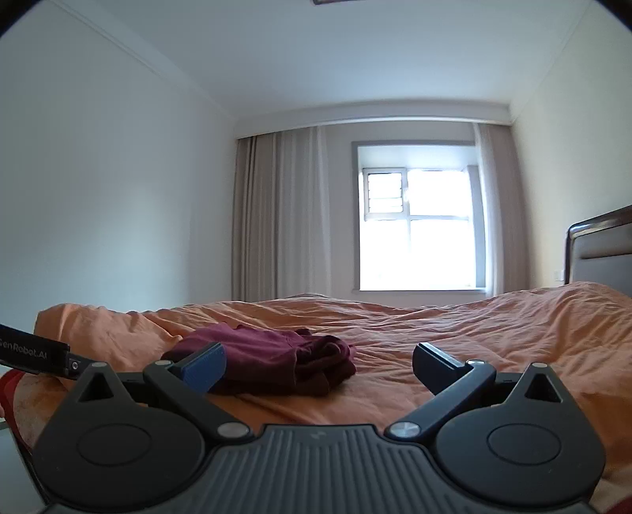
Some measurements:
depth from camera for point [286, 27]
Roughly is fine. Write numbers in words.
Answer: five feet
Compute the depth of the walls at [99, 198] in camera coordinates. Roughly is fine. Write numbers in words.
Answer: five feet
Point [110, 121] — depth? Roughly is fine. Write numbers in words.
Answer: five feet
How far would I have to move to get from the walls at [99, 198] to the curtains at [277, 214] in a straight line? Roughly is fine. Write numbers in words.
Answer: six feet
Tell me the distance from the viewpoint to the curtains at [277, 214]. Roughly is fine. Write numbers in words.
Answer: ten feet
Please estimate how far point [110, 121] lies from point [294, 82]. Roughly is fine. Write numbers in words.
Answer: six feet
